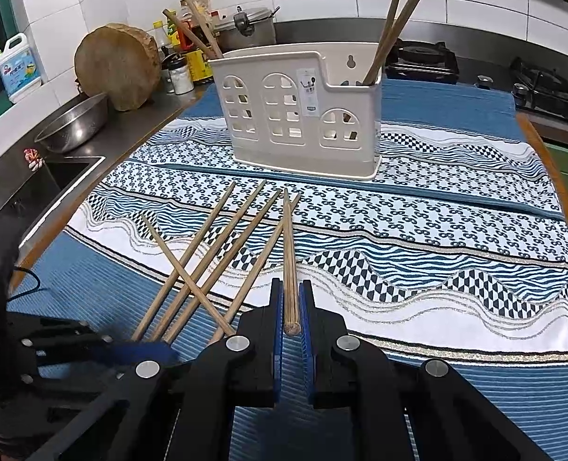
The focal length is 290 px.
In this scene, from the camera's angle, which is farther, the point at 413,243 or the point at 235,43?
the point at 235,43

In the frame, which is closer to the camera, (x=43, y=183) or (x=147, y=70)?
(x=43, y=183)

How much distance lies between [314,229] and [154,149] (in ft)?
1.135

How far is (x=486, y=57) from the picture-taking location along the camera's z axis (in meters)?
0.698

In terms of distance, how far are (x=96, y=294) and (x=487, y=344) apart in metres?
0.378

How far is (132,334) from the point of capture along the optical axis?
0.744ft

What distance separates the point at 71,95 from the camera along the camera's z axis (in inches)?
30.33

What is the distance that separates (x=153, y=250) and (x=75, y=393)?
208mm

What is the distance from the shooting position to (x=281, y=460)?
0.147 meters

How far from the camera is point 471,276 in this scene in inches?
8.26

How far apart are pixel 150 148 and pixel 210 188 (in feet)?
0.705

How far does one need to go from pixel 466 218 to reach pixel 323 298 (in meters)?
0.168

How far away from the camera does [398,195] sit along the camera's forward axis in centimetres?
29.3

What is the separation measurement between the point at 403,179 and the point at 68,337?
0.351 m

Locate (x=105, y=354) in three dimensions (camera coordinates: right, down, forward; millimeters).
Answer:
(-123, 87, 159)

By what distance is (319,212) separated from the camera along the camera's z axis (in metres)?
0.298

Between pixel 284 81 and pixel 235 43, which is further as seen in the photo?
pixel 235 43

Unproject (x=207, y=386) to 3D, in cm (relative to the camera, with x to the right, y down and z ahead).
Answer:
(-1.9, 3.9, 6.3)

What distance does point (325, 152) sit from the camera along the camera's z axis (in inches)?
12.09

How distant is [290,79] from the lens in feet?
0.851

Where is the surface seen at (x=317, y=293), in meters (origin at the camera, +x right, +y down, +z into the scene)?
(0.027, 0.052, 0.233)

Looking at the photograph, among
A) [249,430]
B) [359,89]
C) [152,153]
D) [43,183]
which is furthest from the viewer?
[43,183]

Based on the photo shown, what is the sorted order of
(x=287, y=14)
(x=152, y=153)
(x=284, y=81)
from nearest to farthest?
(x=284, y=81) < (x=152, y=153) < (x=287, y=14)
